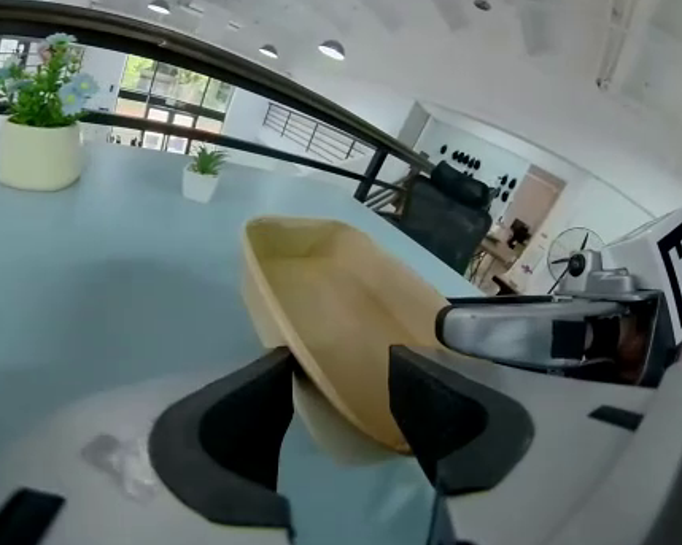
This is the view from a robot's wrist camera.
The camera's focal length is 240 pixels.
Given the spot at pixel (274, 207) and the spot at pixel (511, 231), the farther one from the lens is the spot at pixel (511, 231).
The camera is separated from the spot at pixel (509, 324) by 0.105 m.
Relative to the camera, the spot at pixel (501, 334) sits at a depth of 0.108 m.
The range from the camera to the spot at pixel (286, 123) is 6.281 m.
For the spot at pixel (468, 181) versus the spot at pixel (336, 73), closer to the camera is the spot at pixel (468, 181).
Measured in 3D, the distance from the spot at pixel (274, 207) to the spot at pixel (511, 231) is 6.157 m.
